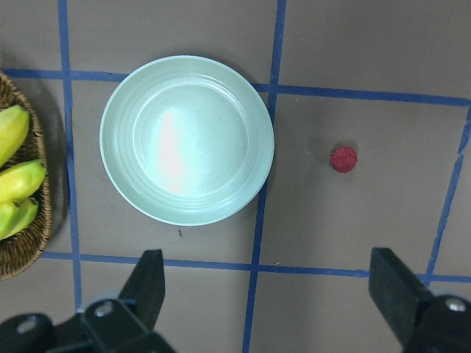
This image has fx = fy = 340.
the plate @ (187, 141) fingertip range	28 cm
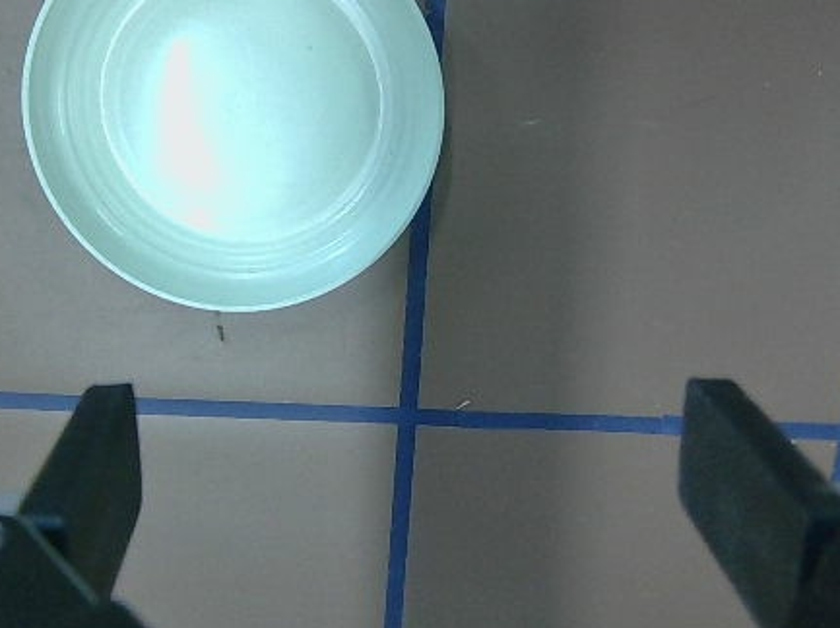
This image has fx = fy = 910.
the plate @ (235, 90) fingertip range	30 cm
